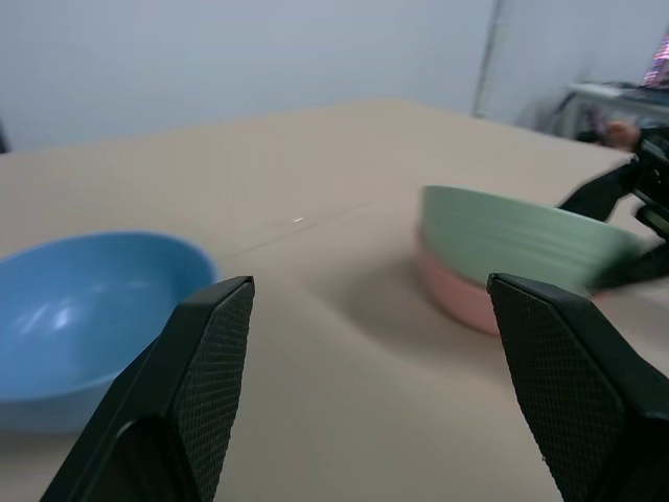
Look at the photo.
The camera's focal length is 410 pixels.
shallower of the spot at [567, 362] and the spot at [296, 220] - The spot at [567, 362].
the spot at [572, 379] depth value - 6.7cm.
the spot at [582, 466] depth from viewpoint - 6.5cm.
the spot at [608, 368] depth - 6.1cm.
